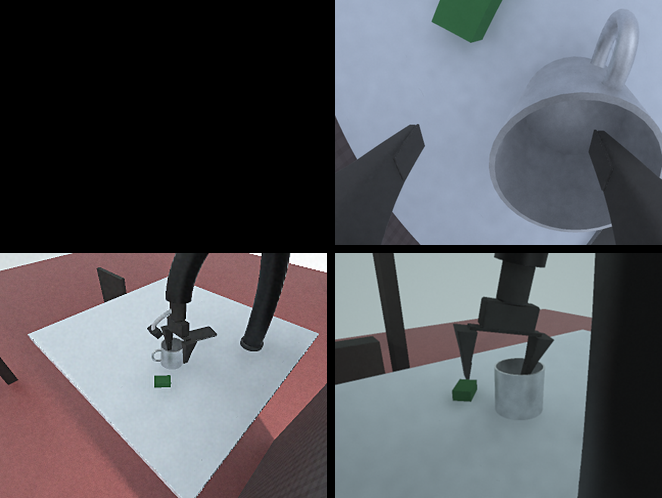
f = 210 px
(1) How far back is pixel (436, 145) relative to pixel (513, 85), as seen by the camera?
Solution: 5.7 cm
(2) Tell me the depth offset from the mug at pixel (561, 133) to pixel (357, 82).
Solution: 5.6 cm
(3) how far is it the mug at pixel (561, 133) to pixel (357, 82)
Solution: 24.5 cm
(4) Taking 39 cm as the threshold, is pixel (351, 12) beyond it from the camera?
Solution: no
